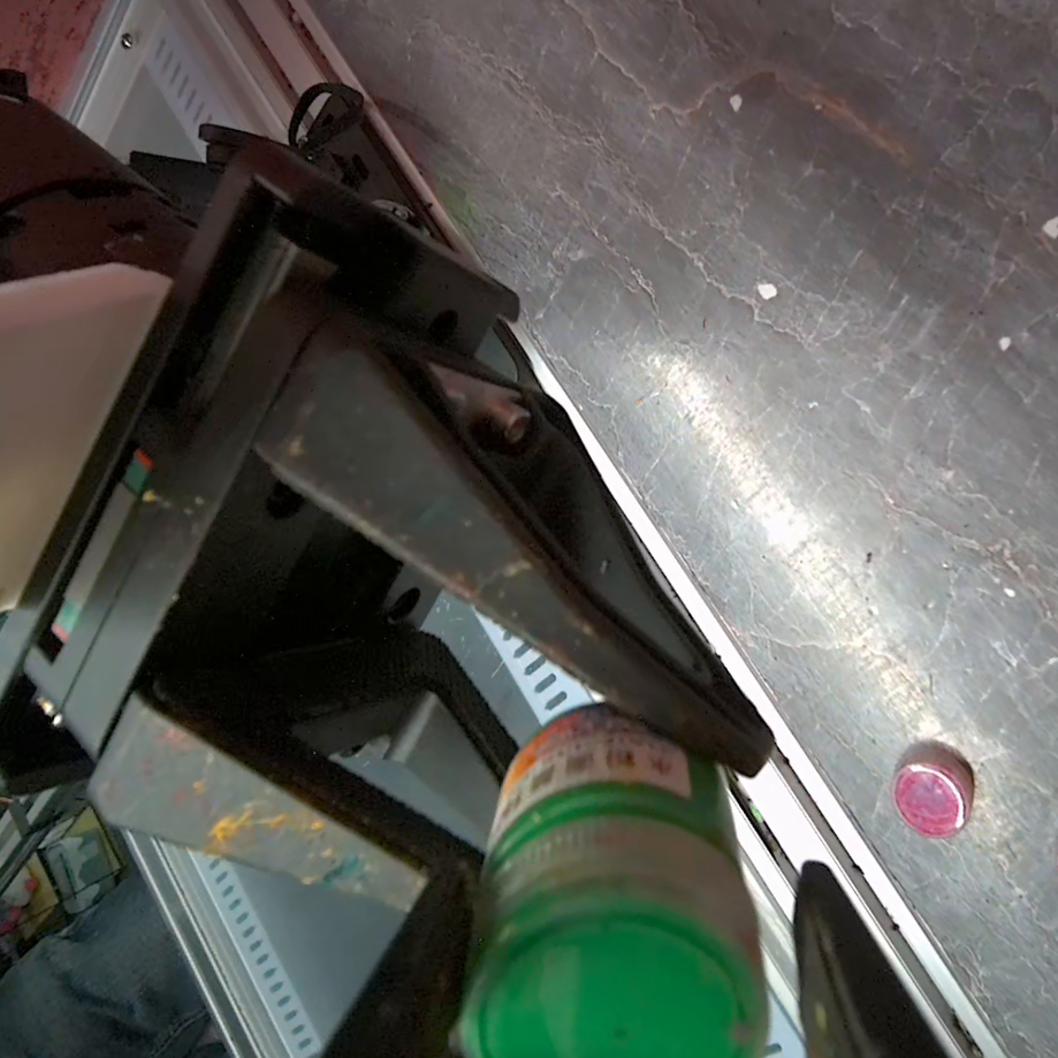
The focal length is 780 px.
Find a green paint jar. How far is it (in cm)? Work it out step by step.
Pixel: (613, 1026)
Edges: (481, 909), (759, 954)
Size in pixels = √((759 - 481)² + (954 - 909)²) = 282 px
Physical size ≈ 3.1 cm
Depth = focal length · physical size / size in pixels = 780 · 3.1 / 282 = 8.6 cm
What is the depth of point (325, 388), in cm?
10.2
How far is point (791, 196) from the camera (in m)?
0.343
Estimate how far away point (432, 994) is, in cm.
7.7
